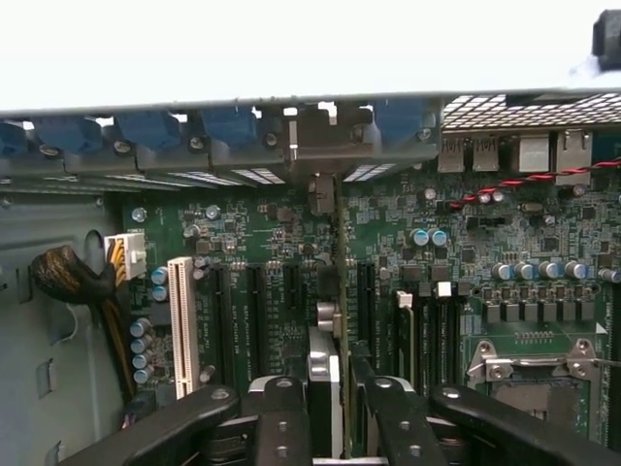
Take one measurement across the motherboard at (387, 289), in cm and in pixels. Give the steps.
Physical span ≈ 26.3 cm
Endpoints: (149, 272), (612, 306)
Span in pixels = √((612 − 149)² + (306 − 272)²) = 464 px
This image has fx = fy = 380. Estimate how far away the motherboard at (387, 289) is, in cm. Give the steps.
Distance = focal length × physical span ÷ span in pixels = 380 × 26.3 ÷ 464 = 21.5 cm
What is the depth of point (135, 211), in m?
0.214
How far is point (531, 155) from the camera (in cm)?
18.1
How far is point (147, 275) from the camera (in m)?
0.217
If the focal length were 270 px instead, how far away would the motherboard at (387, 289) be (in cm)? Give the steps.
Distance = focal length × physical span ÷ span in pixels = 270 × 26.3 ÷ 464 = 15.3 cm
